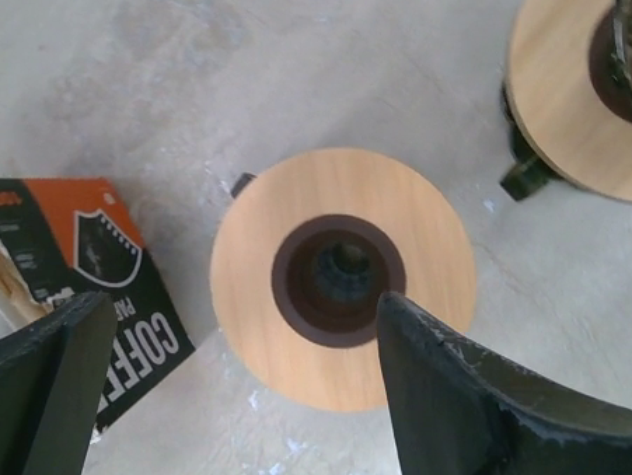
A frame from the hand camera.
In this photo, of the surface at (121, 30) and the filter packet at (95, 244), the more distant one is the surface at (121, 30).
By my estimate, the surface at (475, 419) is 82mm from the camera.
The distance from the camera to the dripper at (341, 279) comes out to 269mm.
In this image, the depth of the surface at (540, 360) is roughly 334mm.
In camera coordinates, the surface at (308, 114) has a depth of 339mm.
The distance from the camera to the surface at (67, 280) is 264mm.
From the filter packet at (95, 244) to the dripper at (341, 279) it is 144mm.
Of the surface at (122, 377) and the surface at (168, 125), the shallower in depth is the surface at (122, 377).
